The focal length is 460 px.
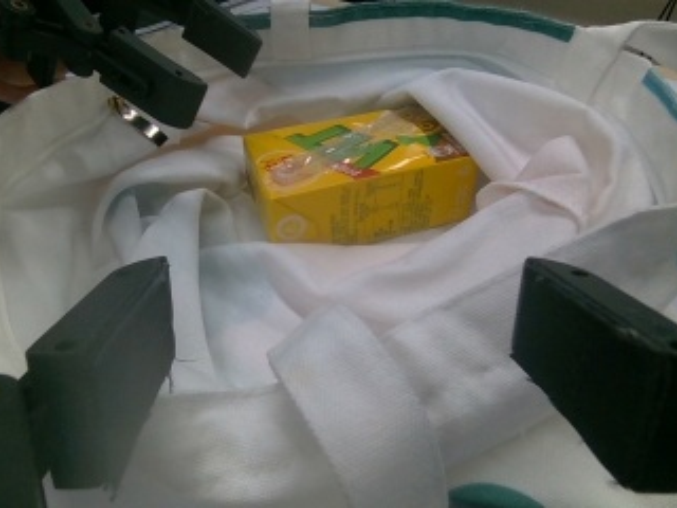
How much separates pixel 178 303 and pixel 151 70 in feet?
0.296

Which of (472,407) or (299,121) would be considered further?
(299,121)

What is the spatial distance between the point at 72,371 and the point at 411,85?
0.231 m

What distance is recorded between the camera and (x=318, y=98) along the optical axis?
28.1 cm

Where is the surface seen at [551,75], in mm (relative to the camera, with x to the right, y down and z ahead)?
(107, -91, 241)

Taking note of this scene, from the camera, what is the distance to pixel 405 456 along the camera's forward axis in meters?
0.090

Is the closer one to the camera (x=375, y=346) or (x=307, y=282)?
(x=375, y=346)

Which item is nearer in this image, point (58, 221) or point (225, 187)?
point (58, 221)

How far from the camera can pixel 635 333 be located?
0.066 meters

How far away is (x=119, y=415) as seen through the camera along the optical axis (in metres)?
0.071

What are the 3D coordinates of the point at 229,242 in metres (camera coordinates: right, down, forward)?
(-0.056, -0.006, 0.230)

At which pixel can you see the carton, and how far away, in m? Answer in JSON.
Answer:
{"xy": [356, 178], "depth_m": 0.214}

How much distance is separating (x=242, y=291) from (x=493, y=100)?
15.4 centimetres

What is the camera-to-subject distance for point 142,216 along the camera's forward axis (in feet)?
0.741

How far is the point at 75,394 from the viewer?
6.2 cm

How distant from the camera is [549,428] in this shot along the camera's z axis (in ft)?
0.550

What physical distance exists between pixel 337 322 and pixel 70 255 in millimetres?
167

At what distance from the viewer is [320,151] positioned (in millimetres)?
232
